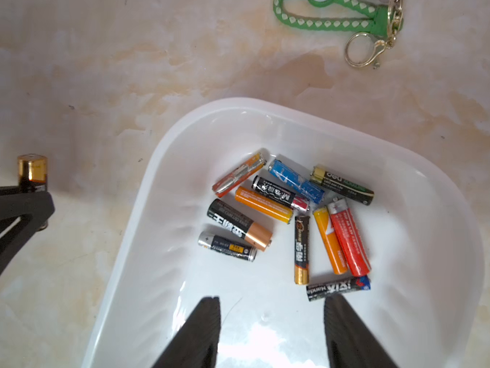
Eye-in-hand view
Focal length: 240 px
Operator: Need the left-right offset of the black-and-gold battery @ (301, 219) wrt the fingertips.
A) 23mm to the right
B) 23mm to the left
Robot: A
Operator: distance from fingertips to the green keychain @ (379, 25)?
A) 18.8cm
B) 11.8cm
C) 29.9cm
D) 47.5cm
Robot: A
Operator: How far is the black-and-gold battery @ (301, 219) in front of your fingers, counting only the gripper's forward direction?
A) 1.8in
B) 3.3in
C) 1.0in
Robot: B
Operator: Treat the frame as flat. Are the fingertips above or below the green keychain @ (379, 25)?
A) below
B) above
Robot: A
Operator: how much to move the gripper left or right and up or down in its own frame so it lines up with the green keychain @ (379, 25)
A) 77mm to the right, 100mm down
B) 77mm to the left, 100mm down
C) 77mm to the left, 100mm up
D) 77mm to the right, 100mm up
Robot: D
